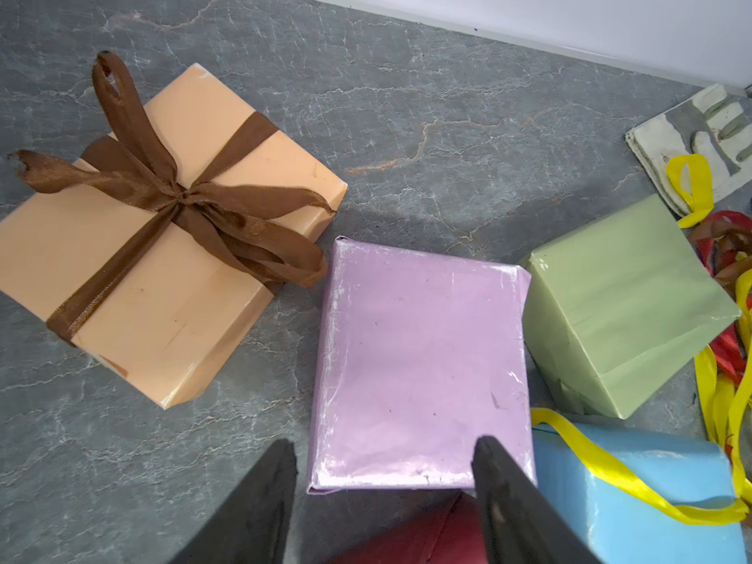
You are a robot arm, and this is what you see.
Query: I need the width of the lilac box at <416, 360>.
Result: 13 cm.
Query: How far are the lilac box at <416, 360> and the tan-orange box at <164, 293> from each other?
Result: 15 cm.
Query: How far is the brown bow at <181, 195> to the yellow ribbon at <615, 469>?
Result: 31 cm.
Query: Looking at this photo, what's the depth of the tan-orange box at <164, 293>?
Result: 18 cm.
